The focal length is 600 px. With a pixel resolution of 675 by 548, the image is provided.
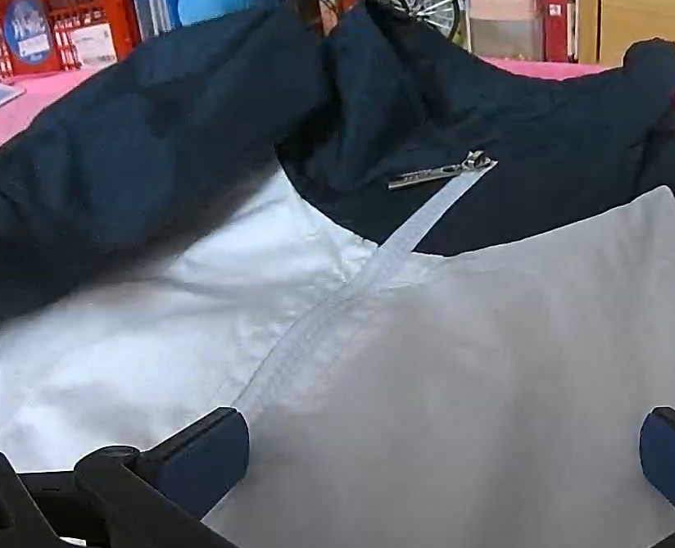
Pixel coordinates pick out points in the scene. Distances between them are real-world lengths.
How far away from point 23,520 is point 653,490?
12.6cm

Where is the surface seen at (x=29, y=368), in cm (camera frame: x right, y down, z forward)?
(-11.2, 3.3, 20.0)

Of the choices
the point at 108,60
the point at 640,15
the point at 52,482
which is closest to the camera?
the point at 52,482

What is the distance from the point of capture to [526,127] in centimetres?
26.3

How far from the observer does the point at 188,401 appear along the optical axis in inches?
6.94

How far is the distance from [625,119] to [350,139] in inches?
4.59

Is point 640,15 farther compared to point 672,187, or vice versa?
point 640,15

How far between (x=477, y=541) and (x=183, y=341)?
0.115m

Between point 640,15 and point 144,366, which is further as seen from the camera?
point 640,15

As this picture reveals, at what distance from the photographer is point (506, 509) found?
12.8 cm

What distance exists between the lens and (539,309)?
174mm

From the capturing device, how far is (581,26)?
1.093 ft

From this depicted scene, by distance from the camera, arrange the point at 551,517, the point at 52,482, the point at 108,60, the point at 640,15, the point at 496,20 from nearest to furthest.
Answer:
the point at 52,482 < the point at 551,517 < the point at 640,15 < the point at 496,20 < the point at 108,60

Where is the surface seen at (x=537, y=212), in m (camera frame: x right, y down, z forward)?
(0.071, -0.022, 0.210)

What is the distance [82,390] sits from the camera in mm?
188

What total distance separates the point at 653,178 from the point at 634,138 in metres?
0.022

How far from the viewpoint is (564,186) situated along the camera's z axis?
215mm

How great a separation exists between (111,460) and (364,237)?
0.508ft

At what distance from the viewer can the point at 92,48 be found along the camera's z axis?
522 mm

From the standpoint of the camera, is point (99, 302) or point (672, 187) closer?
point (672, 187)

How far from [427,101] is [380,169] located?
0.156 feet

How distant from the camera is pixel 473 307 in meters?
0.183

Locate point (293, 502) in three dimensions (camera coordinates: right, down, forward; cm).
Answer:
(-1.2, 5.5, 14.2)
